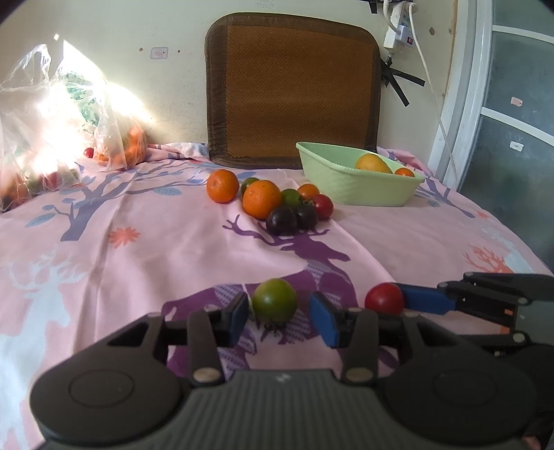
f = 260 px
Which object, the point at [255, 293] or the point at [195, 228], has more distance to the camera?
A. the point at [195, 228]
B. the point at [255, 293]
A. the point at [195, 228]
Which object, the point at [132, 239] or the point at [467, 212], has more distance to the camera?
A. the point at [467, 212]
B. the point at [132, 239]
A. the point at [467, 212]
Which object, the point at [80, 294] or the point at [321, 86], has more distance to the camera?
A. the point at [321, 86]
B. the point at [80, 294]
A. the point at [321, 86]
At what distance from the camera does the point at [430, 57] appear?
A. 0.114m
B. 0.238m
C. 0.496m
C. 0.496m
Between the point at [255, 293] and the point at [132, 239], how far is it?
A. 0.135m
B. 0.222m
A. 0.135m
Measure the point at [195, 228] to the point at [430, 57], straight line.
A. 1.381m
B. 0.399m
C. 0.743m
C. 0.743m
